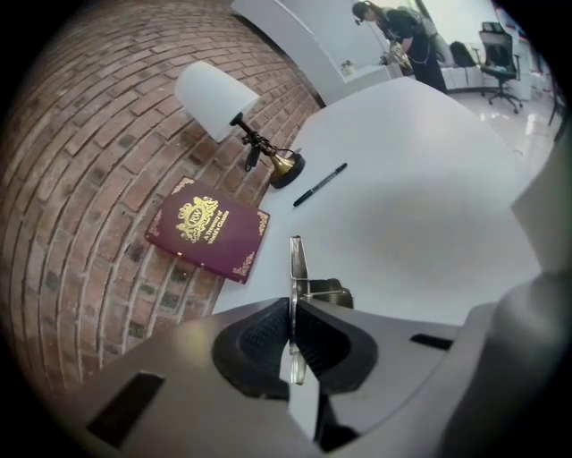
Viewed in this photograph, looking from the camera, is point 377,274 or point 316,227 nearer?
point 377,274

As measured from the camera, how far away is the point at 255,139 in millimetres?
310

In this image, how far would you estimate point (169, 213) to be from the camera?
0.21 metres

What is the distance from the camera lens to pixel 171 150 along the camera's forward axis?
0.804 ft

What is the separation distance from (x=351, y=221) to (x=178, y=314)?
416mm

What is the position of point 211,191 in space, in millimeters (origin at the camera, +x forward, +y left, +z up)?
(263, 164, 81)

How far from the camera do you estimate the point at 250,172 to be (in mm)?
425

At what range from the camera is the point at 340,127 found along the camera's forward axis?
37.4 cm

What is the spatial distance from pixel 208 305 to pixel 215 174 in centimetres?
35.4

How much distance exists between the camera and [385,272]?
0.12 meters

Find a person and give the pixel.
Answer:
(397, 27)

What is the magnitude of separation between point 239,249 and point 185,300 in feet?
0.66

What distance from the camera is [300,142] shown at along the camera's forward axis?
52.3 centimetres

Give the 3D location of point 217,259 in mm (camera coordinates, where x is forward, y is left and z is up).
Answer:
(230, 130, -57)

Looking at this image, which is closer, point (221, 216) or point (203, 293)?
point (221, 216)

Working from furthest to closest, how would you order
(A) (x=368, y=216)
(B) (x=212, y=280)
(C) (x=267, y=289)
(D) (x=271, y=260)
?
(B) (x=212, y=280) > (D) (x=271, y=260) > (C) (x=267, y=289) > (A) (x=368, y=216)

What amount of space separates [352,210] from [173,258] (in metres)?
0.37

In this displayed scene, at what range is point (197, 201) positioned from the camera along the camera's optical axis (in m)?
0.24
